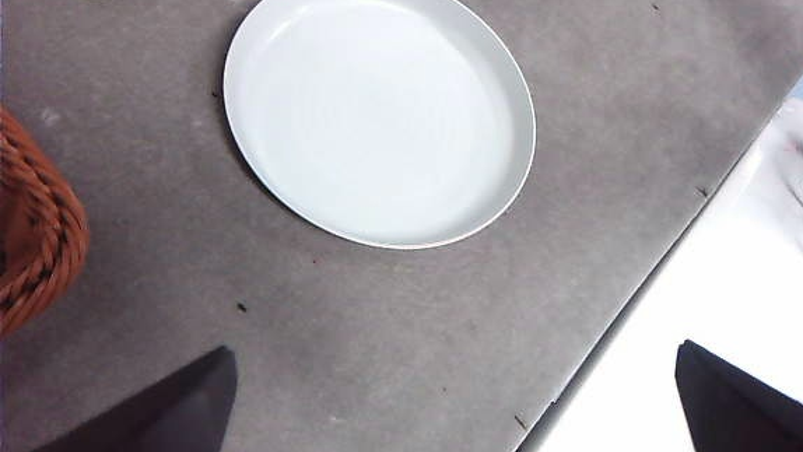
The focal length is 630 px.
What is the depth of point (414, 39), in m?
0.416
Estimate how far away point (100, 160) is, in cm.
32.3
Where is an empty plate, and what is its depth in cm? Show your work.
Pixel: (379, 104)
Endpoints: (234, 36), (524, 181)
Span in the image = sqrt((524 - 234)^2 + (181 - 36)^2) = 324 px
Actual span: about 18.9 cm
Depth = focal length * actual span / span in the image = 630 * 18.9 / 324 = 36.8 cm
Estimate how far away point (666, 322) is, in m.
0.404
